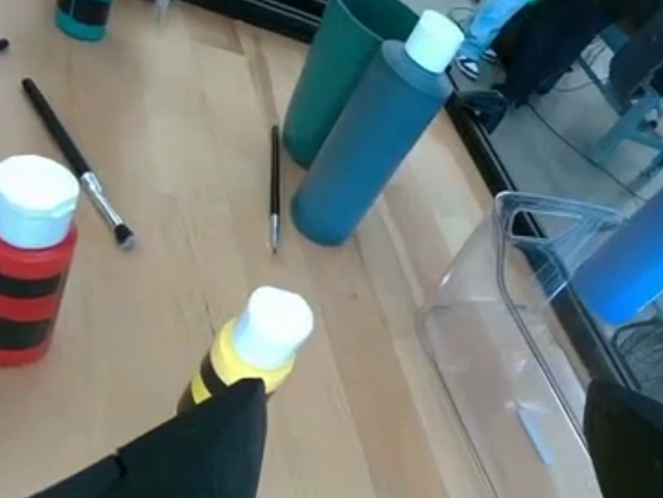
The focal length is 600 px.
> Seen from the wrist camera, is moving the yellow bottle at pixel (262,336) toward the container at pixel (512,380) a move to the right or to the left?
Right
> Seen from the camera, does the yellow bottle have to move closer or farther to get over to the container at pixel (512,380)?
Farther
